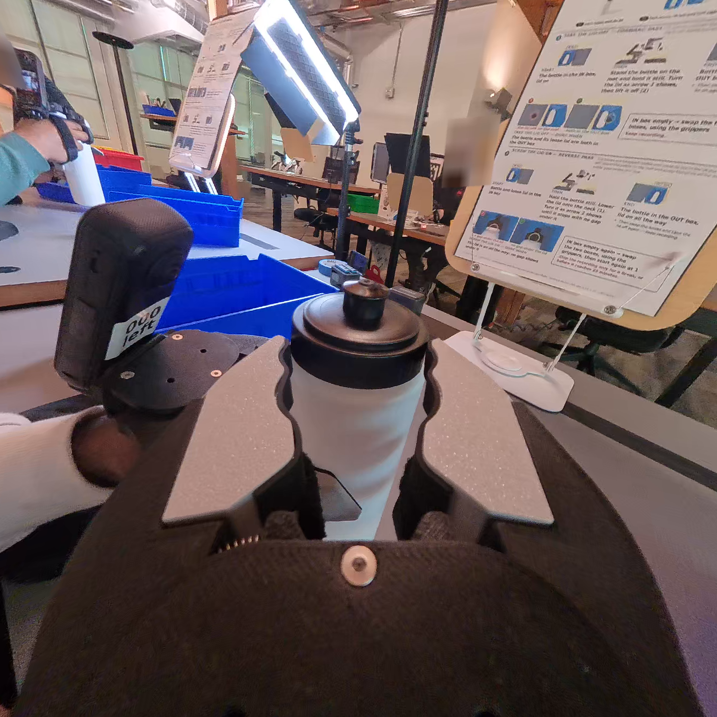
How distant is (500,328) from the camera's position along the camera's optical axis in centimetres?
260.1

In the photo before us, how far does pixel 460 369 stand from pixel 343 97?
917 millimetres

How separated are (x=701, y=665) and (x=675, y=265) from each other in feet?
1.30

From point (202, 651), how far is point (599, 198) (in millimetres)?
561

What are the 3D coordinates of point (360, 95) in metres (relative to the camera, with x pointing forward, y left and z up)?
(4.967, -0.040, 4.344)

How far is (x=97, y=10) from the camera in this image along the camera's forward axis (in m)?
4.75

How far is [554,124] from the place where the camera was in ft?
1.39

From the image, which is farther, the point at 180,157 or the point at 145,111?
the point at 145,111

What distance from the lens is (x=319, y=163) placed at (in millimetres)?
4294

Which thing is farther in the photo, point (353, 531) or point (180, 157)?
point (180, 157)

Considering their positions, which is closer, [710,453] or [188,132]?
[710,453]

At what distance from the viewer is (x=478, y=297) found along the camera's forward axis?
2.15m

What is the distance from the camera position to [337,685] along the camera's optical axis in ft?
0.13

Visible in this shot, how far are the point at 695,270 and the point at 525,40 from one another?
20.589ft

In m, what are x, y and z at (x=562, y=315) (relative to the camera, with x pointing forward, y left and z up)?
(1.730, -1.174, 0.246)

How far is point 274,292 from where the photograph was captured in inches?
22.87

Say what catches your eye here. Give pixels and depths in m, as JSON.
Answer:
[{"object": "lid", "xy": [357, 329], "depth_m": 0.127}, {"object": "white stand", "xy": [516, 372], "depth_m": 0.533}]

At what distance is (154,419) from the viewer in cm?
14.8
